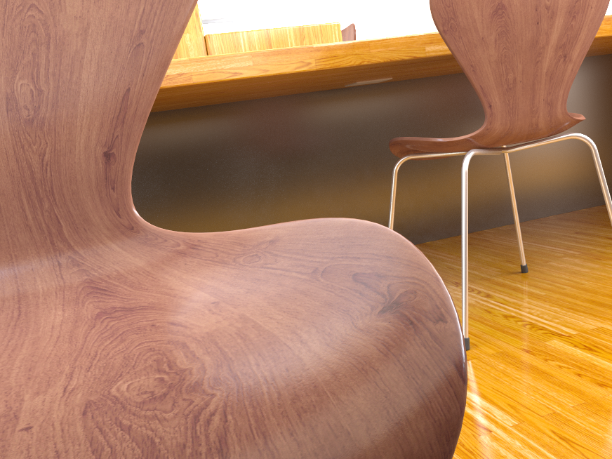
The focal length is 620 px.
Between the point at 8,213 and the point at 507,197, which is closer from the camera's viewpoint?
the point at 8,213

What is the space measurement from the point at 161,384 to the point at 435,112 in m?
2.02

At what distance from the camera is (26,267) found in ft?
1.25

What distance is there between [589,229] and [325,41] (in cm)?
110

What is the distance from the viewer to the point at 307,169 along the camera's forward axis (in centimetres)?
201

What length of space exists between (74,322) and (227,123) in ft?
5.34

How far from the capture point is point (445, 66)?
1.67 meters

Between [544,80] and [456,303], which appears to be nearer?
[544,80]

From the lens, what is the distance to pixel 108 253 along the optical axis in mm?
395

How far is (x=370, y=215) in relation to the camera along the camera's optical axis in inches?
82.6

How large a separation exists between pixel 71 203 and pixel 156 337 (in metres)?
0.15

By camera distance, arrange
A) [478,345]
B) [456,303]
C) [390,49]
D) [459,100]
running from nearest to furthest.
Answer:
[478,345]
[390,49]
[456,303]
[459,100]

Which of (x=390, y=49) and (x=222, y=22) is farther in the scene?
(x=222, y=22)

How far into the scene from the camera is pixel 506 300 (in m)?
1.42

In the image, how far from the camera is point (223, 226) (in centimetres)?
194

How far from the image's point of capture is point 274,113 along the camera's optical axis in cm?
196

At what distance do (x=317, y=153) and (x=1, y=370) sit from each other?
177 centimetres

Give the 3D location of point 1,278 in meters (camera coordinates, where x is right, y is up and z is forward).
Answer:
(-0.18, -0.03, 0.38)

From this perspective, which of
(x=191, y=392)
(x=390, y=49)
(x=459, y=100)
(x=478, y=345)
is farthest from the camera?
(x=459, y=100)

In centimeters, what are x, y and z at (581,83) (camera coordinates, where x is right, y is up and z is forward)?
(101, 54, 230)

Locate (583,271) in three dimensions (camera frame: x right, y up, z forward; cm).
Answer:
(70, -11, 157)

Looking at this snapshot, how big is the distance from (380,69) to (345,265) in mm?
1251

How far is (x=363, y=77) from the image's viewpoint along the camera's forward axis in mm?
1648
